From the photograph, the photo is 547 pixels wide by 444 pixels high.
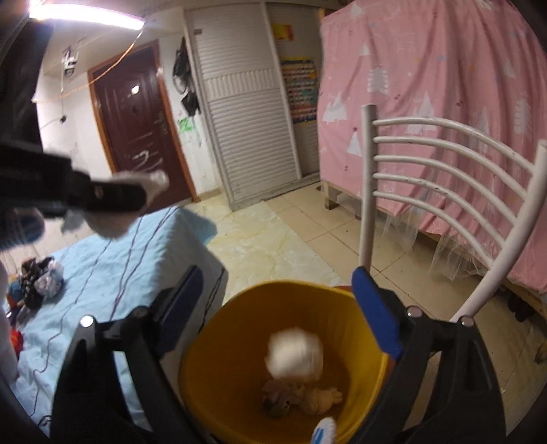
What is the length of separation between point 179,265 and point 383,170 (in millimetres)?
1113

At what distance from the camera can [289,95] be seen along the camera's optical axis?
177.4 cm

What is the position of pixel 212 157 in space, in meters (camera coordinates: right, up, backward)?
(-0.599, 0.542, -1.848)

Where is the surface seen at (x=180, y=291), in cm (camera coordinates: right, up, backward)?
(-4.5, -3.6, -8.6)

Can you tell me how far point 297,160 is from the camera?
79.85 inches

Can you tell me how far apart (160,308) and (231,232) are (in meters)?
1.626

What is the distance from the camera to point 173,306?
76 millimetres

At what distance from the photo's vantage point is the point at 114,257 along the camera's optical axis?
0.202 m

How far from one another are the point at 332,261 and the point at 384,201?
0.457 meters

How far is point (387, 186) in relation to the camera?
103.3 cm

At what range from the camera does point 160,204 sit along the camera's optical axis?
7.436 feet

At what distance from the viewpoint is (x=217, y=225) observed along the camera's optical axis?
1.809 meters

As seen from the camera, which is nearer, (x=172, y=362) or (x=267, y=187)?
(x=172, y=362)

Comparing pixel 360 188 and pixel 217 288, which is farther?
pixel 360 188

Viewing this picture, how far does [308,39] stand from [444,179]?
191.0 centimetres

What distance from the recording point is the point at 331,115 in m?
1.264

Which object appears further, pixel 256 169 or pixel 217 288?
pixel 256 169
